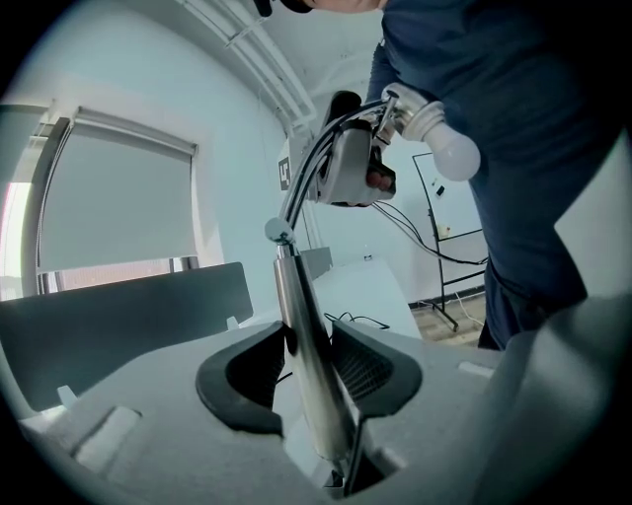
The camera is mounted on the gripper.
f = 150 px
the whiteboard stand at <443, 282> z-depth (centimetres)	132.8
viewer distance to the steel pole at <301, 325> (centimetres)	9.5
depth reading for point <267, 318> (centimetres)	61.2
real distance the whiteboard stand at <443, 282> to the steel pole at <301, 325> (centimetres)	191.3
est. distance point <344, 210> to point <433, 304> (centimetres)	157.7
more distant of point <433, 304> / point <397, 317>	point <433, 304>
